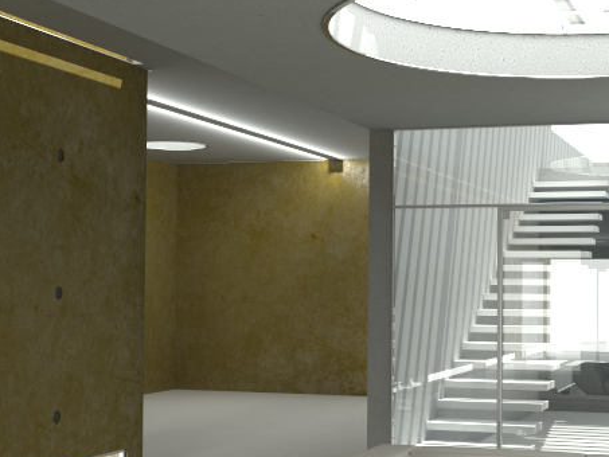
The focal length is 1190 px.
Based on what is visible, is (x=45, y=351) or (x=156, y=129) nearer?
(x=45, y=351)

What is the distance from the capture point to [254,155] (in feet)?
53.8

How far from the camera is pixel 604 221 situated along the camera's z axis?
27.3 ft

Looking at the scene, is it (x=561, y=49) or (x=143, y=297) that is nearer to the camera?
(x=561, y=49)

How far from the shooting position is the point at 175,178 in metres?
17.6

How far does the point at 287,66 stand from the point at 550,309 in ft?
9.99

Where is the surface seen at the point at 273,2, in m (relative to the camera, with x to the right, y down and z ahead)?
(-0.13, -0.95, 5.05)

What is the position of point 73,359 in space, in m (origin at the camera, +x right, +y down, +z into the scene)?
(-1.71, 0.97, 8.94)

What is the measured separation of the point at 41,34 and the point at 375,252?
2.88 metres

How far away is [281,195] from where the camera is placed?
17.0 metres

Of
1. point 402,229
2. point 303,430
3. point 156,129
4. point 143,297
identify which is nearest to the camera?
point 402,229

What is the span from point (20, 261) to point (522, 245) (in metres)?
3.53

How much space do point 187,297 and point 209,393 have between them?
1.49 m

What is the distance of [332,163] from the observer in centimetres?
1678

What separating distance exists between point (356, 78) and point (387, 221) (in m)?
2.29

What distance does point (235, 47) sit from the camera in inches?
237

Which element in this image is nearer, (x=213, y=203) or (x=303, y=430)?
(x=303, y=430)

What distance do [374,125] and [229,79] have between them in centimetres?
209

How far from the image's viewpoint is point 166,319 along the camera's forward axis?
681 inches

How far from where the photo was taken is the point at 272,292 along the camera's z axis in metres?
17.0

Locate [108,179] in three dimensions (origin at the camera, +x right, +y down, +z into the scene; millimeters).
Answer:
(-1525, -381, 9440)

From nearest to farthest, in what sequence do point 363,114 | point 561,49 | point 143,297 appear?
1. point 561,49
2. point 363,114
3. point 143,297

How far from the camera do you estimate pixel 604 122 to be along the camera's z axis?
8.40 meters
